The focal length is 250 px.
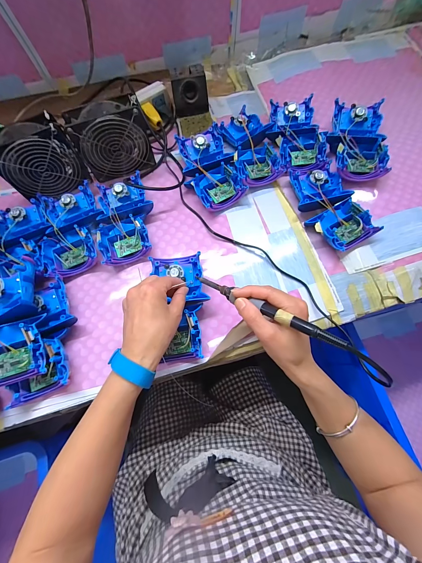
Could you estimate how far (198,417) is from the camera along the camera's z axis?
0.55 meters

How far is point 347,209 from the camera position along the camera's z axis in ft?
1.38

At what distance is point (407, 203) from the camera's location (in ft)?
1.38

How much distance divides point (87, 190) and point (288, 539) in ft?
1.74

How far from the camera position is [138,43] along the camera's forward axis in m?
0.51

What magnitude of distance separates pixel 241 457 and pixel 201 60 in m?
0.80

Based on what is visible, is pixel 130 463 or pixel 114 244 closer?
pixel 114 244

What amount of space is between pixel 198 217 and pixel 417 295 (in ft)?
1.27

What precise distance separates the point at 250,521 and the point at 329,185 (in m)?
0.48

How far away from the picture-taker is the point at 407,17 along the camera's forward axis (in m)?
0.59

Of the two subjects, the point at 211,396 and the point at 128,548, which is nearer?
the point at 128,548

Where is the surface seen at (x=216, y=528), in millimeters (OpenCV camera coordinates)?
(5, 221, 220)

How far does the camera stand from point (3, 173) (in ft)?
1.30

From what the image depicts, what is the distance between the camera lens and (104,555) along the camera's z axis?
493 millimetres

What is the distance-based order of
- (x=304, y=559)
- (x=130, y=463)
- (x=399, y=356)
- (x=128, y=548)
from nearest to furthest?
(x=304, y=559), (x=128, y=548), (x=130, y=463), (x=399, y=356)

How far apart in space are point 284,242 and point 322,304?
0.397ft

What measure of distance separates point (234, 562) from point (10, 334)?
1.158 feet

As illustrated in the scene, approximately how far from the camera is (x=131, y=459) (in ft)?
1.59

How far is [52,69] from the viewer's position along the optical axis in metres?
0.50

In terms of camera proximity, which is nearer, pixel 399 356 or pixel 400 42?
pixel 400 42

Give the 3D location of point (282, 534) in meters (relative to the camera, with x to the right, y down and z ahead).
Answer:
(0.059, 0.210, 0.204)

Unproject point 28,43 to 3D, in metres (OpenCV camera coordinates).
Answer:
(-0.336, -0.438, 0.452)

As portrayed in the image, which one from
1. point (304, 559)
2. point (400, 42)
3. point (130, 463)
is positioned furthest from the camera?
point (400, 42)
